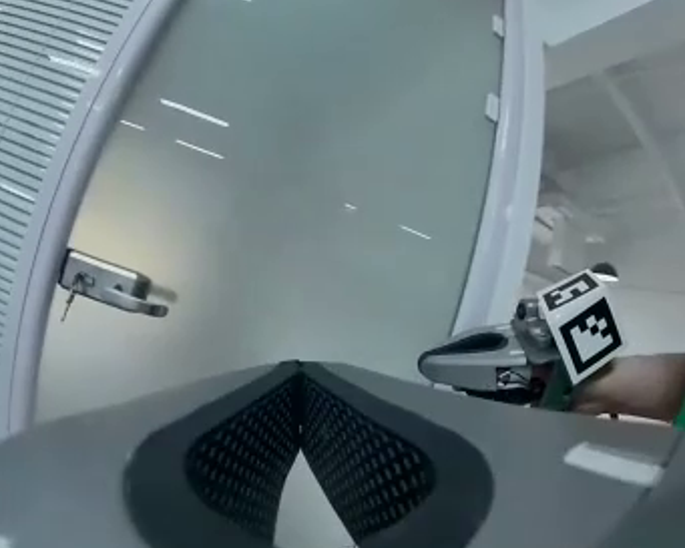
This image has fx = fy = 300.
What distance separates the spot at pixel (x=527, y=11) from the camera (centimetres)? 69.3cm
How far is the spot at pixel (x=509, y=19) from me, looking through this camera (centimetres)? 68.6cm
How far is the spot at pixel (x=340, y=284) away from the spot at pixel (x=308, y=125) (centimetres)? 32.1cm
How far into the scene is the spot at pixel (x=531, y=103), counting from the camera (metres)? 0.711m
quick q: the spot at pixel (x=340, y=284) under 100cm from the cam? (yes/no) Yes
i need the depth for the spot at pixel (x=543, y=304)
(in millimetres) 279mm
